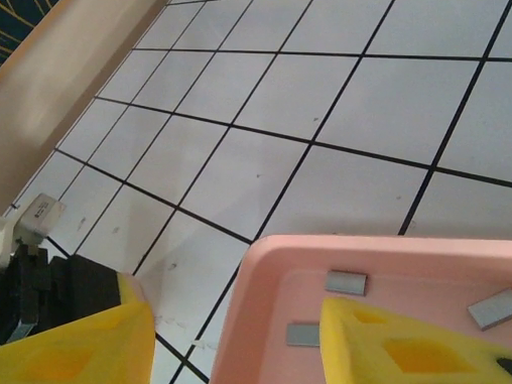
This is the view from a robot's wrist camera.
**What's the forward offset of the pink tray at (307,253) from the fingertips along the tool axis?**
5.5 inches.

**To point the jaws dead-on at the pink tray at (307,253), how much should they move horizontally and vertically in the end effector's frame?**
Right 2.0 inches / down 3.5 inches.

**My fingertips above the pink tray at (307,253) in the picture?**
No.

